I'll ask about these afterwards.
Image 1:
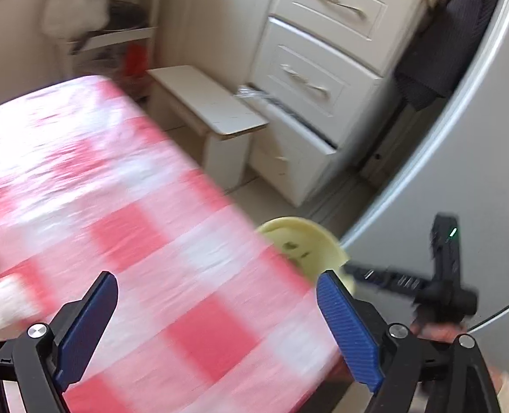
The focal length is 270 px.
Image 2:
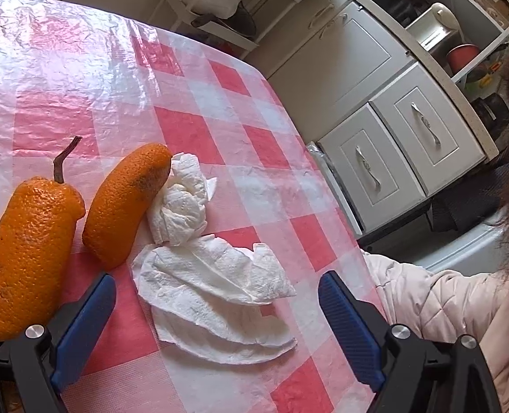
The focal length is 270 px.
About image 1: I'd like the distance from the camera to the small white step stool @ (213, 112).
It's roughly 0.680 m from the lens.

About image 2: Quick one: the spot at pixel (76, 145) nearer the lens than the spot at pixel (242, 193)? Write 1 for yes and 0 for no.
1

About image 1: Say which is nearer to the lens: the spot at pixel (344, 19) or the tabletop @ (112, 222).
The tabletop @ (112, 222), by the look of it.

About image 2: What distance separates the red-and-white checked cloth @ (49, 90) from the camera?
Estimated at 0.132 m.

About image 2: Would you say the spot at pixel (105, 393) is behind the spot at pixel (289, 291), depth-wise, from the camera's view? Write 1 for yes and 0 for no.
0

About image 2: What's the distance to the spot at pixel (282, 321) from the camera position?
I'd estimate 0.178 m.

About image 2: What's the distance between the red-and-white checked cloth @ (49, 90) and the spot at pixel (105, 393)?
I get 0.183 m.

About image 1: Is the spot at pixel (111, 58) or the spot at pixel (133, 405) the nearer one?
The spot at pixel (133, 405) is closer.

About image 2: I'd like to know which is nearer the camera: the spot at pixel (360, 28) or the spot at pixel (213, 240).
Should be the spot at pixel (213, 240).

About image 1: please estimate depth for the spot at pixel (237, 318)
0.208 m, roughly.

